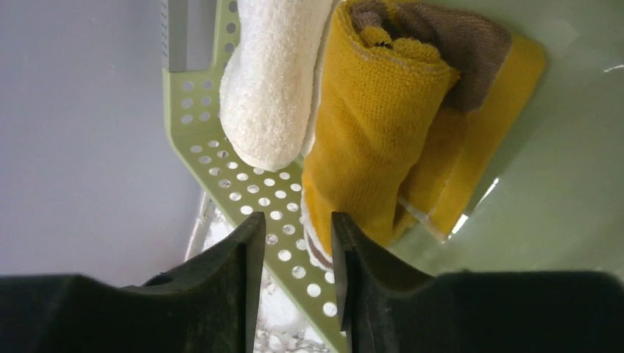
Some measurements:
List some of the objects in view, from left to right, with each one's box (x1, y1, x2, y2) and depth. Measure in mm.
- green plastic basket: [161, 0, 347, 352]; 266 mm
- white towel: [220, 0, 336, 171]; 188 mm
- white towel: [300, 0, 346, 157]; 233 mm
- yellow towel: [302, 0, 458, 268]; 121 mm
- yellow towel: [393, 3, 545, 240]; 132 mm

